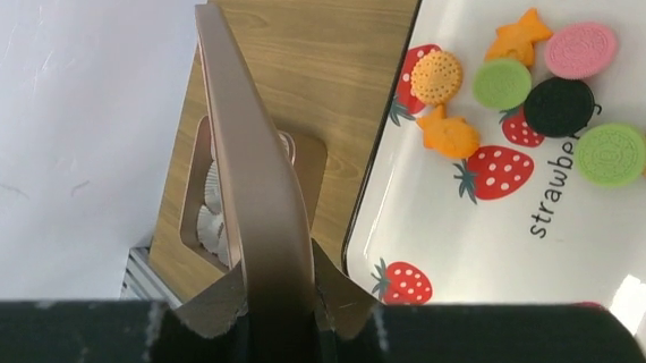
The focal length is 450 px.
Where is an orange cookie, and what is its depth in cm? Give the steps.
Location: (435, 78)
Edges: (436, 51), (436, 104)
Span in the image = 104 - 51 = 53 px
Actual span ≈ 4.8 cm
Distance = focal length × actual span / span in the image = 450 × 4.8 / 53 = 40.8 cm
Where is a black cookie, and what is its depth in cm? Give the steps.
Location: (559, 107)
Edges: (559, 77), (559, 136)
Span in the image = 136 - 77 = 59 px
Actual span ≈ 4.3 cm
Distance = focal length × actual span / span in the image = 450 × 4.3 / 59 = 32.8 cm
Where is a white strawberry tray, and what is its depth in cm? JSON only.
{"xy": [501, 226], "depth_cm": 36.0}
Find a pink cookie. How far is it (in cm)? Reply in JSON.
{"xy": [579, 51], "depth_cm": 31.5}
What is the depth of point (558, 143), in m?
0.333
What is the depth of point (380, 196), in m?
0.443
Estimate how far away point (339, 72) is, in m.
0.499
